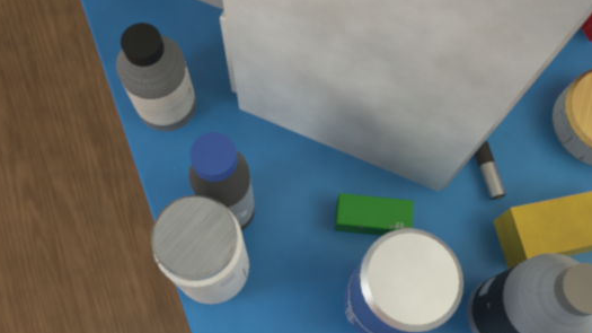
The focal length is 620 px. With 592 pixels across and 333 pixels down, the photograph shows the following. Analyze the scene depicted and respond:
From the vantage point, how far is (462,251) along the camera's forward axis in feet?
1.71

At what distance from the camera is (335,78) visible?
434 millimetres

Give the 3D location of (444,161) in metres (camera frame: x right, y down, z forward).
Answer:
(0.116, -0.003, 0.480)

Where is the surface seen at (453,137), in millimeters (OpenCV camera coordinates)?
(112, -21, 438)

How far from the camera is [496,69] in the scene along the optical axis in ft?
1.14

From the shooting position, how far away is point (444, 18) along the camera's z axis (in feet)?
1.07

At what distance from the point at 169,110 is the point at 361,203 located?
0.18 m

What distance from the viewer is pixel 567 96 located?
0.54 meters

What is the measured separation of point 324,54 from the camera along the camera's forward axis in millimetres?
411

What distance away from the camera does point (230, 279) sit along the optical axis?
0.43 metres

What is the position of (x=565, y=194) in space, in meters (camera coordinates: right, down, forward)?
(0.235, 0.025, 0.540)

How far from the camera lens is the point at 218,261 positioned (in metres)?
0.39

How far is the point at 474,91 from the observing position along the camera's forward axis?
1.232ft
